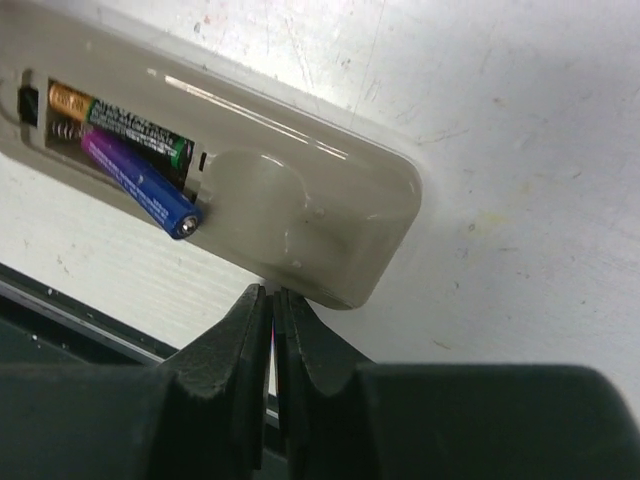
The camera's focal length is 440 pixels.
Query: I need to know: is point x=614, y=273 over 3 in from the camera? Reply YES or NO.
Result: YES
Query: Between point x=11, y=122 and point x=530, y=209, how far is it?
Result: Approx. 5.9 in
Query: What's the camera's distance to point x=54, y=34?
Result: Approx. 4.4 in
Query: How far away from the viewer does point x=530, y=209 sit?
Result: Approx. 4.7 in
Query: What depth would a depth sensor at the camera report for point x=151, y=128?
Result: Approx. 4.5 in
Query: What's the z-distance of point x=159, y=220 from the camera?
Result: Approx. 4.4 in
